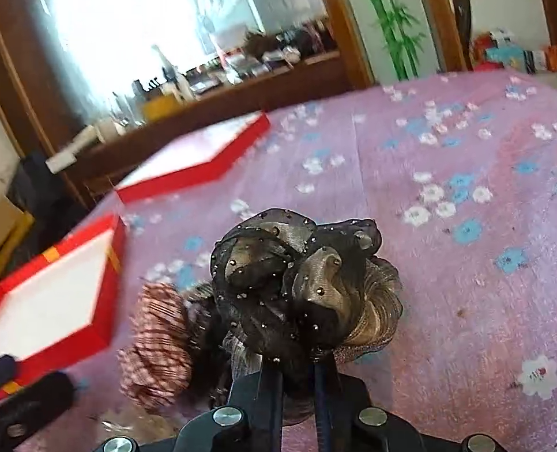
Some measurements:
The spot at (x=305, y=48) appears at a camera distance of 843 millimeters.
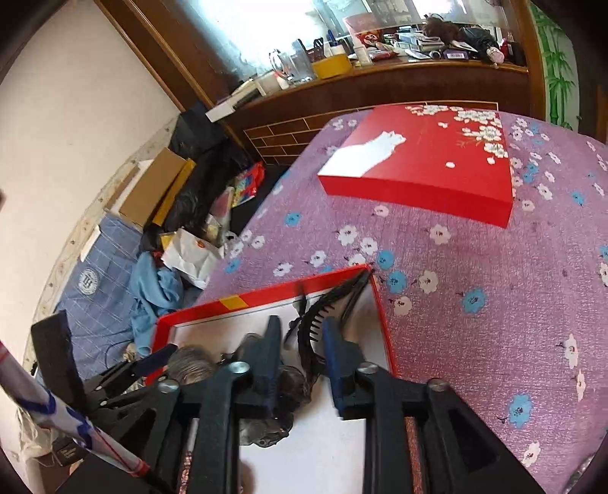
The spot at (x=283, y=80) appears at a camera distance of 572 millimeters.
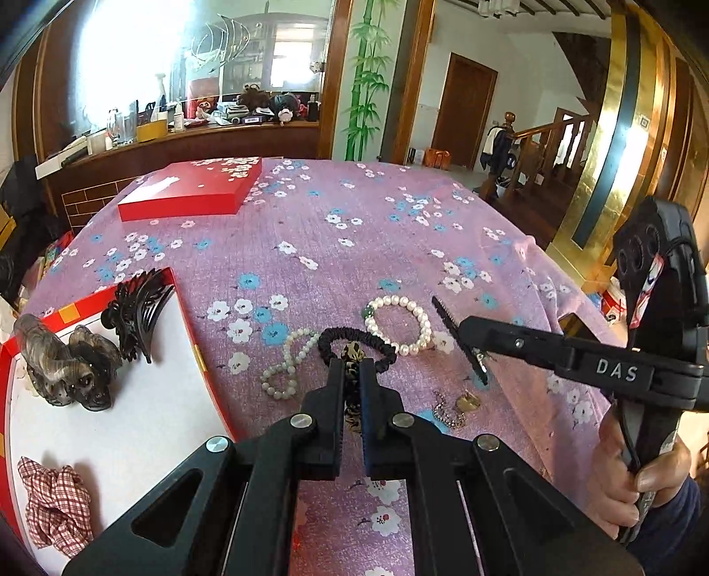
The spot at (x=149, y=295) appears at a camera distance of 202 millimeters.
